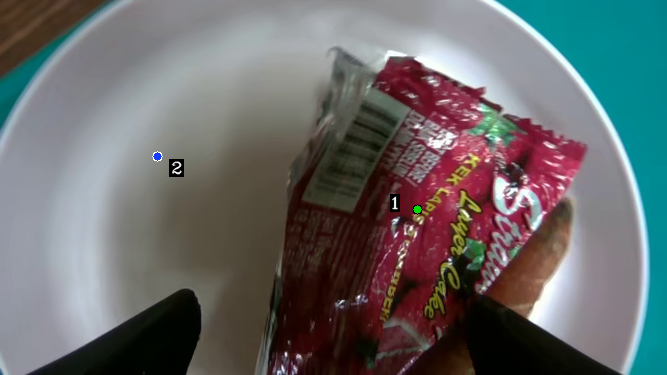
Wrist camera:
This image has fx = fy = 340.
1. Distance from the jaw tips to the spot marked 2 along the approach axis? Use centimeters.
around 3.0 cm
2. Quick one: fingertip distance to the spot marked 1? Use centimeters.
around 3.8 cm
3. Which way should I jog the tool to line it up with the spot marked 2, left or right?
left
